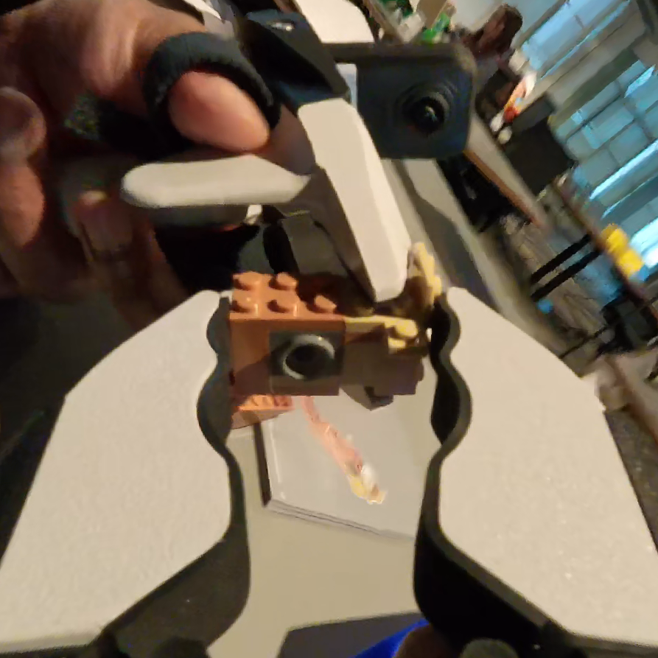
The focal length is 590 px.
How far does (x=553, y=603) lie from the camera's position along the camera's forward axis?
0.212 ft

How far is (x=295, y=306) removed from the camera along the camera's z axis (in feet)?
0.407

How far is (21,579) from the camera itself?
0.218 ft

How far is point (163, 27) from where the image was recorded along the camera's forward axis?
17.0cm

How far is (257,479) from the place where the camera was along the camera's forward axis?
259 mm

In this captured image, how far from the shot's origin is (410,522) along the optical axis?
317 millimetres

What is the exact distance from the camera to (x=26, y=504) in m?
0.075
